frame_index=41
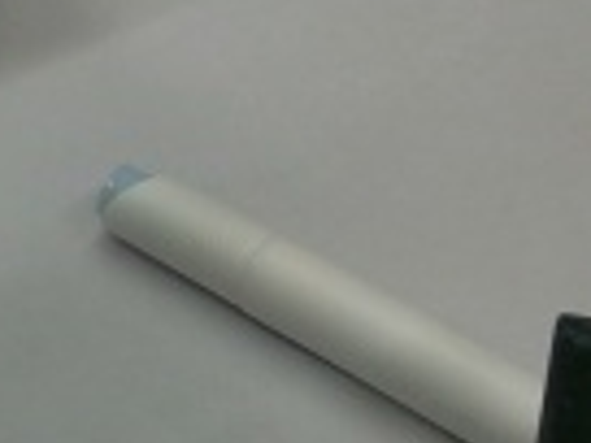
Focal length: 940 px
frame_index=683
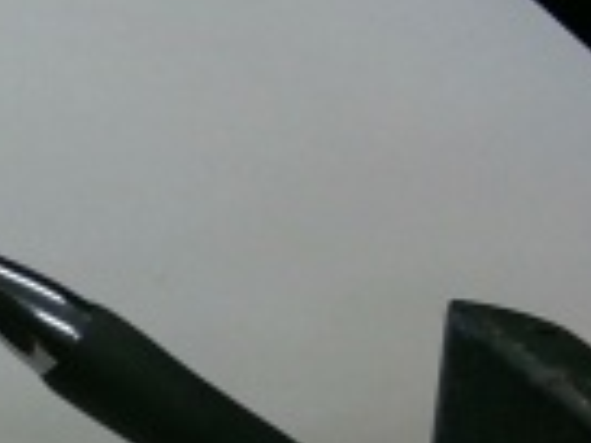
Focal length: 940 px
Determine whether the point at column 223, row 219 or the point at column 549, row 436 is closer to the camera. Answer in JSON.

{"result": "point at column 549, row 436"}

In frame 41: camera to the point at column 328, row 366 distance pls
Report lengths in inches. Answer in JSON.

{"result_in": 5.9}

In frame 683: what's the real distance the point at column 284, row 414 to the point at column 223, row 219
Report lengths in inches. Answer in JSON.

{"result_in": 2.8}

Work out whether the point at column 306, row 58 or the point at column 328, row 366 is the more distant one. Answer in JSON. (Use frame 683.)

{"result": "point at column 306, row 58"}

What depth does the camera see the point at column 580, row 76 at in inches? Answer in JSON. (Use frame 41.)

{"result_in": 7.9}

